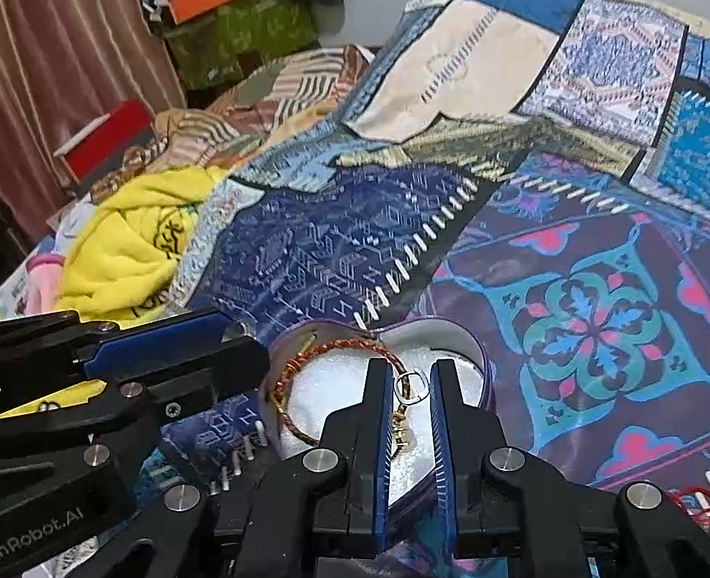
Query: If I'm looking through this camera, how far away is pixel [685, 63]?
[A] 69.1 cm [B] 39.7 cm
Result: B
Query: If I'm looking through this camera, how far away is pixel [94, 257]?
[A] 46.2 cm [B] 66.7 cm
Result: A
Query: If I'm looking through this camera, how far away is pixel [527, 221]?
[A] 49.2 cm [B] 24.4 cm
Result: B
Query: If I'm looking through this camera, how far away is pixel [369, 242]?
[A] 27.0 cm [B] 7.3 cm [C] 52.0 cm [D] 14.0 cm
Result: A
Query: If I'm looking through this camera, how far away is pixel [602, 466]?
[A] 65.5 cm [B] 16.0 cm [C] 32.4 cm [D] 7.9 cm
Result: B
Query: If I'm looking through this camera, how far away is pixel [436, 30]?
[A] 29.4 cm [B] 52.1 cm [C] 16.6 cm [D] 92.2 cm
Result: B
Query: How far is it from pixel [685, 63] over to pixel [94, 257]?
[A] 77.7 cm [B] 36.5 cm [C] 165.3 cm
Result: A
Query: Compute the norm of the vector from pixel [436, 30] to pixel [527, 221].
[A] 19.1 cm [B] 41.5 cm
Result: B
